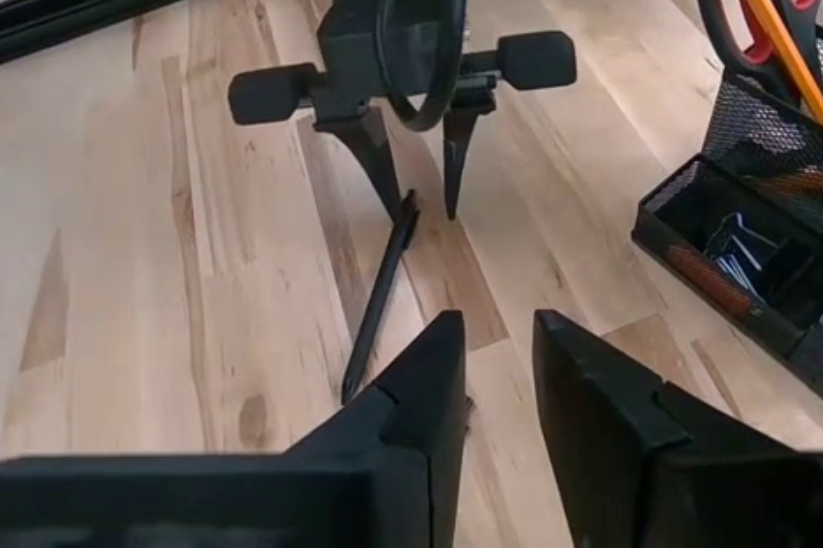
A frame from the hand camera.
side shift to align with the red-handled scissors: 0.127m right
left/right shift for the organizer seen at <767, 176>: 0.152m right
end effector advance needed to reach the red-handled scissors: 0.179m
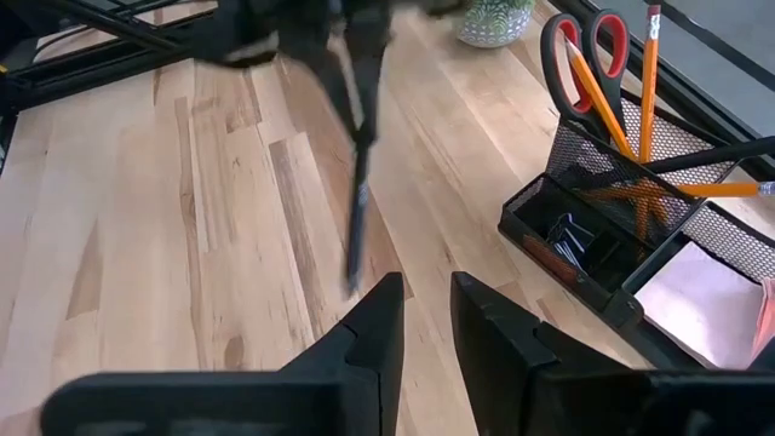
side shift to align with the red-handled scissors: 0.116m right
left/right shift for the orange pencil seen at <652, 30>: 0.152m right
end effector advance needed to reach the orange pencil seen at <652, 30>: 0.178m
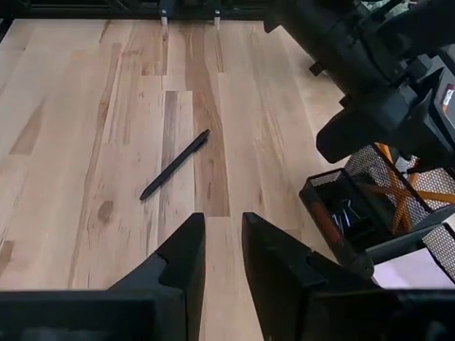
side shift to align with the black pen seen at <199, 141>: 0.010m left
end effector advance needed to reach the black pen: 0.326m
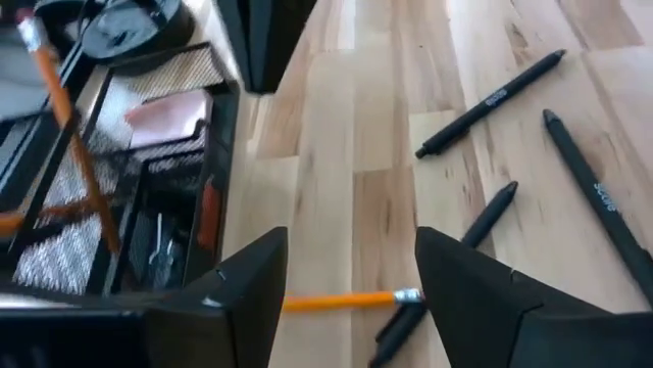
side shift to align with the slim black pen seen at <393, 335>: 0.026m right
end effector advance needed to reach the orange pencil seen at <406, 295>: 0.066m
